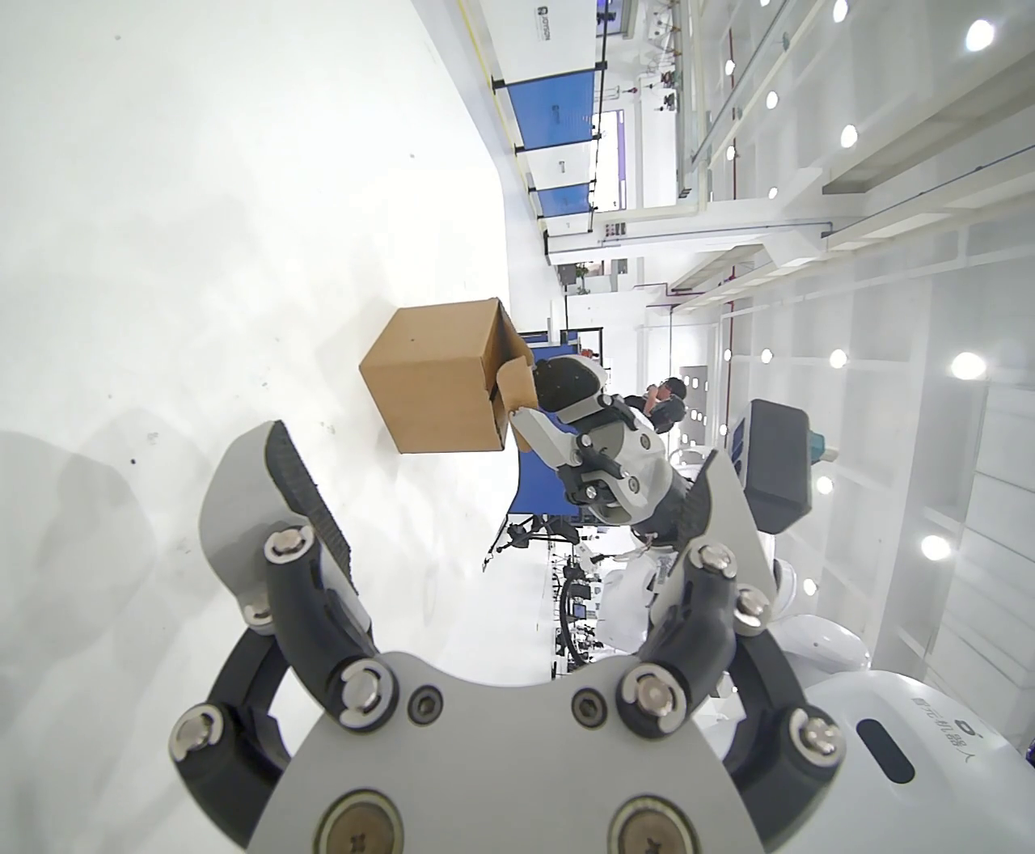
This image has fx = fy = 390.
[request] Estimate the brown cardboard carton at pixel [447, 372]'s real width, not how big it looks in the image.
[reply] 10.5 cm
